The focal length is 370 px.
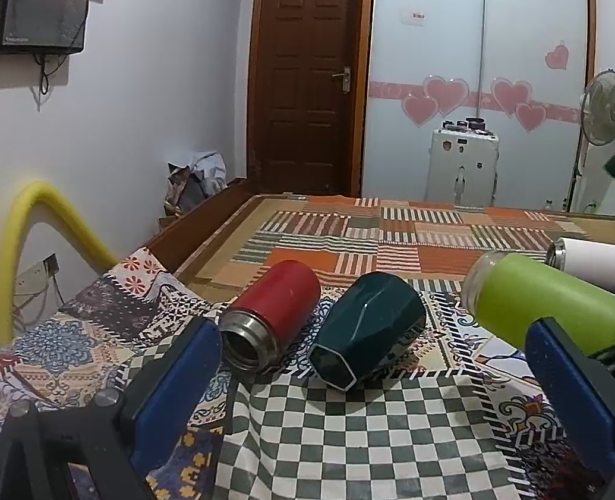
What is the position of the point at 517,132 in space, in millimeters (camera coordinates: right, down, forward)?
(1295, -725, 1924)

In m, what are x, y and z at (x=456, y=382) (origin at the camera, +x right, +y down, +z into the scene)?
(0.118, 0.112, 0.269)

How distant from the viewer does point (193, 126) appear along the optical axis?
83.97 inches

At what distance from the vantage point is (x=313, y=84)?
2.613 m

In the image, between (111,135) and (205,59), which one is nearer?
(111,135)

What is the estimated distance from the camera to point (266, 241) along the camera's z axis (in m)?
1.043

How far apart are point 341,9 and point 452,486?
2918 millimetres

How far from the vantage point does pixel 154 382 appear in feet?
0.279

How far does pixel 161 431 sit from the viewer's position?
0.079 metres

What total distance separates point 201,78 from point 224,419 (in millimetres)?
2333

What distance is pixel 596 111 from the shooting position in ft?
4.310

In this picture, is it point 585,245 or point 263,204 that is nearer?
point 585,245

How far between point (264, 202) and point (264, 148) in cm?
163.9

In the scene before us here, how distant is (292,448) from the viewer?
0.722 ft

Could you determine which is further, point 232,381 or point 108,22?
point 108,22

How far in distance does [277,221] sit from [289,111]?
1818 mm

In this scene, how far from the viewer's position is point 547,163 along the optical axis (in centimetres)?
194.9

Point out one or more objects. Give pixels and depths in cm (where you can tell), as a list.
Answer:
- checkered cloth (362,457): 21.0 cm
- red cup (278,308): 29.7 cm
- yellow tube (17,249)
- white cup (605,264): 28.9 cm
- striped mat (409,237): 106.5 cm
- patterned quilt (47,356)
